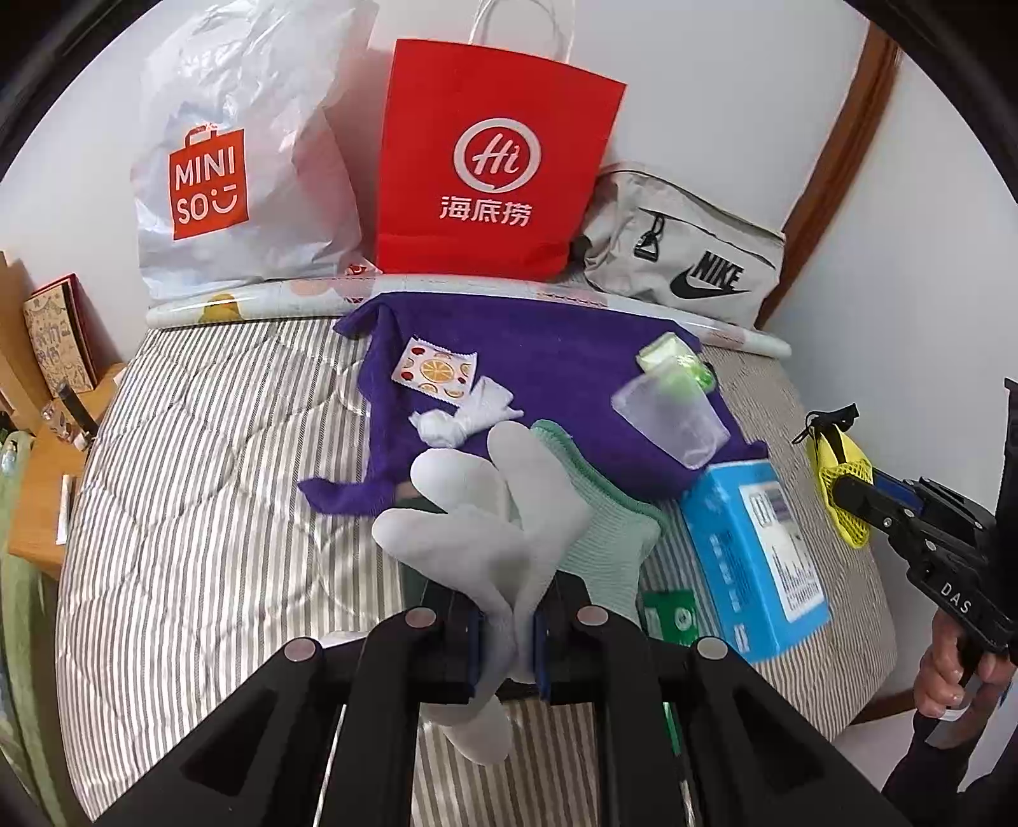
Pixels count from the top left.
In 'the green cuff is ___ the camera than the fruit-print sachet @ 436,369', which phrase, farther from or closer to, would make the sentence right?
Closer to
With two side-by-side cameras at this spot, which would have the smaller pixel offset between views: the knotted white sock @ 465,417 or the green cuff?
The knotted white sock
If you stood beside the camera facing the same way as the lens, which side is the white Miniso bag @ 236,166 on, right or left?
Left
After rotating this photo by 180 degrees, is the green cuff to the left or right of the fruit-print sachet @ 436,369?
Left
